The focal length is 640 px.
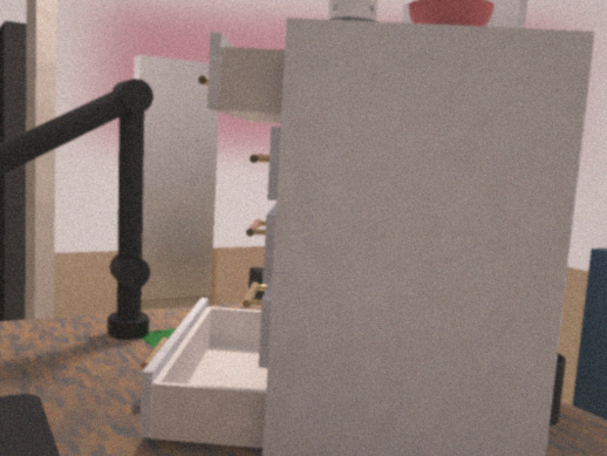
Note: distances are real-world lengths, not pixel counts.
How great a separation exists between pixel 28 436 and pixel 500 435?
0.526 metres

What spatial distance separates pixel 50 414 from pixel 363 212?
18.82 inches

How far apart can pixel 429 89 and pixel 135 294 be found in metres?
0.681

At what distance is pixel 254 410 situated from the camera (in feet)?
2.371

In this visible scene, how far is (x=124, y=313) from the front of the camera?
1117mm

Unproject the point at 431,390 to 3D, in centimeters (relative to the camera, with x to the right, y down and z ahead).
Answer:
(13.8, 17.5, 69.2)

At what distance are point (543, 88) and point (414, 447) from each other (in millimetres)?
400

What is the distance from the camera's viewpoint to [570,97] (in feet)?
2.129

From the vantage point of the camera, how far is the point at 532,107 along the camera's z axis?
651 mm

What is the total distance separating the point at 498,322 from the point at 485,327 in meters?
0.014

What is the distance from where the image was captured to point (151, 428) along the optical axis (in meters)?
0.729

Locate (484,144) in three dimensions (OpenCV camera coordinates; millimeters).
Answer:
(184, -85, 657)

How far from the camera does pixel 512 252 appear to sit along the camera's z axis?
0.671 meters

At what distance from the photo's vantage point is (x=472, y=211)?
66.7cm

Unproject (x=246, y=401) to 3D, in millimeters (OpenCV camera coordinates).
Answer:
(-64, 196, 721)

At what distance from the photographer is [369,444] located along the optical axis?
2.305 ft

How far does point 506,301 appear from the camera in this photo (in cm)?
67.8
